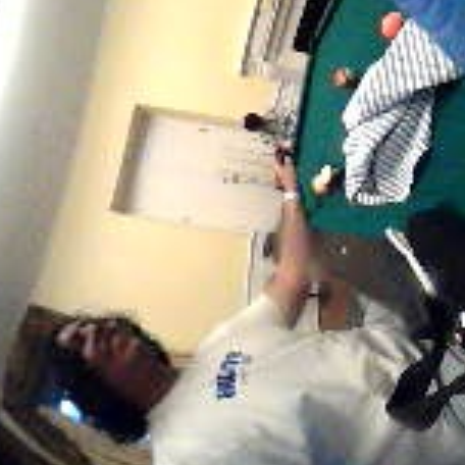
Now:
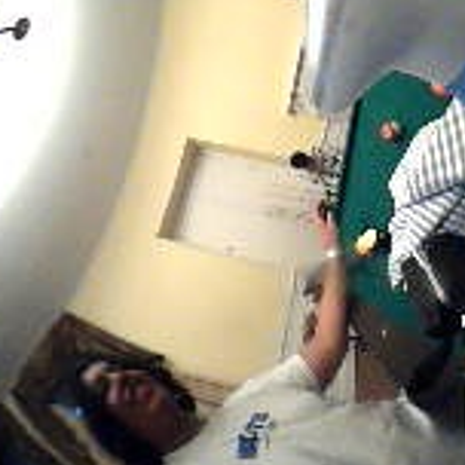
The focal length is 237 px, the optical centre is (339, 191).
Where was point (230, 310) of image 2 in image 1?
[192, 280]
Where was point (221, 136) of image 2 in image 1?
[171, 101]
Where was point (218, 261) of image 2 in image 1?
[174, 232]
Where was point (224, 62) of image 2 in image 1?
[174, 23]
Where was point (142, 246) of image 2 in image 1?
[95, 223]
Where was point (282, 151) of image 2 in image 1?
[235, 112]
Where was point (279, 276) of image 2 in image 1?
[237, 241]
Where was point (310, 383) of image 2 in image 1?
[278, 319]
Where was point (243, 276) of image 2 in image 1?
[201, 244]
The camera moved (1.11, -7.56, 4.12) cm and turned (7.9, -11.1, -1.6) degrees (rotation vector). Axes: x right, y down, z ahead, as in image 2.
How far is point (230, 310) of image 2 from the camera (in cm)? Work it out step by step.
Same point in image 1: (192, 280)
Lens distortion: too large to triangulate
Depth ≈ 233.4 cm
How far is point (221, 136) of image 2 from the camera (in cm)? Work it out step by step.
Same point in image 1: (171, 101)
Lens distortion: too large to triangulate
Depth ≈ 292.1 cm
